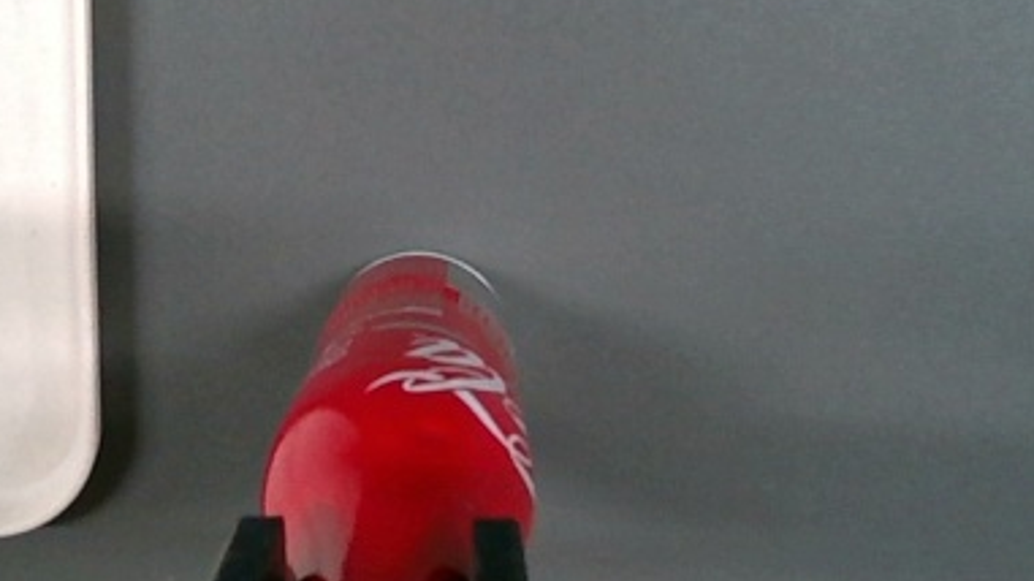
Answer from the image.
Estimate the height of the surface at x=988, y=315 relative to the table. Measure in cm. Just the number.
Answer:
0.0
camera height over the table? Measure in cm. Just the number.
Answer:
29.0
